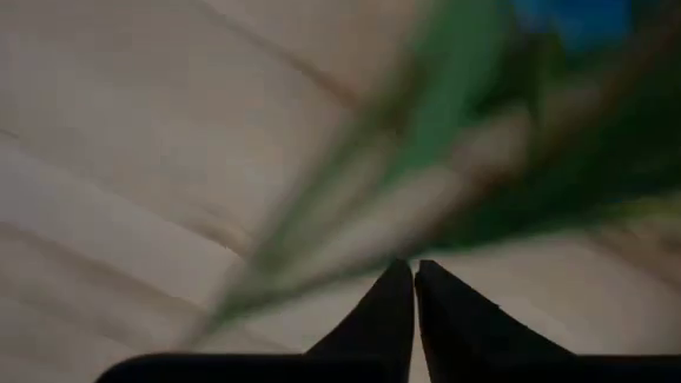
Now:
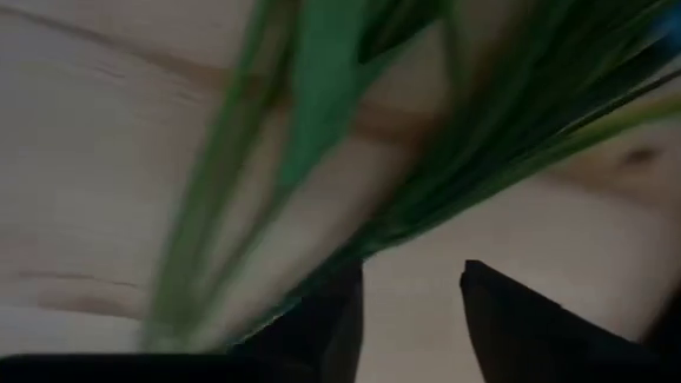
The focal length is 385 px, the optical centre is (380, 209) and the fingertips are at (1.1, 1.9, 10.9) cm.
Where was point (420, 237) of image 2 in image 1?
[464, 252]
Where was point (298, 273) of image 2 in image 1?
[366, 254]
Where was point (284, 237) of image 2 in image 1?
[364, 225]
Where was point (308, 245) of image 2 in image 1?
[380, 236]
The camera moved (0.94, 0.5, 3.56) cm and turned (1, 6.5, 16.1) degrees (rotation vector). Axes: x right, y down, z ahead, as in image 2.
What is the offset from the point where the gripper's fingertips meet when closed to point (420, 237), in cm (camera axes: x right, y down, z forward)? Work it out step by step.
Same point in image 1: (464, 252)
Lens distortion: small
With the camera's turn undone = (464, 252) rotated by (-1, -6.5, -16.1) degrees = (429, 239)
Parallax in x = 429 - 420 = 9 px, too small to triangulate
Depth by eye: about 14.3 cm
Right of the camera = (x - centre x) * depth / focal length = (420 - 380) * 14.3 / 385 = 1.5 cm
Down from the camera = (y - centre y) * depth / focal length = (237 - 209) * 14.3 / 385 = 1.0 cm
Offset = (right, down, depth) - fingertips = (1.5, 1.0, 14.3) - (1.1, 1.9, 10.9) = (0.4, -0.9, 3.4) cm
Would closing now pinch that exact spot? no
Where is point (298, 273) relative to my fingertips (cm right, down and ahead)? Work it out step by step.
Same point in image 1: (366, 254)
Lens distortion: small
With the camera's turn undone = (366, 254) rotated by (-1, -6.5, -16.1) degrees = (337, 269)
Parallax in x = 337 - 298 = 39 px
Pixels from centre = 337 - 380 = -43 px
Depth = (focal length * move right - pixels from centre * move ahead) / parallax = (385 * 0.94 - (-43) * 3.56) / 39 = (361.9 - (-153.08)) / 39 = 514.98 / 39 = 13.2 cm
Right of the camera = (x - centre x) * depth / focal length = (298 - 380) * 13.2 / 385 = -2.8 cm
Down from the camera = (y - centre y) * depth / focal length = (273 - 209) * 13.2 / 385 = 2.2 cm
Offset = (right, down, depth) - fingertips = (-2.8, 2.2, 13.2) - (1.1, 1.9, 10.9) = (-3.9, 0.3, 2.3) cm
Would closing now pinch that exact spot? no
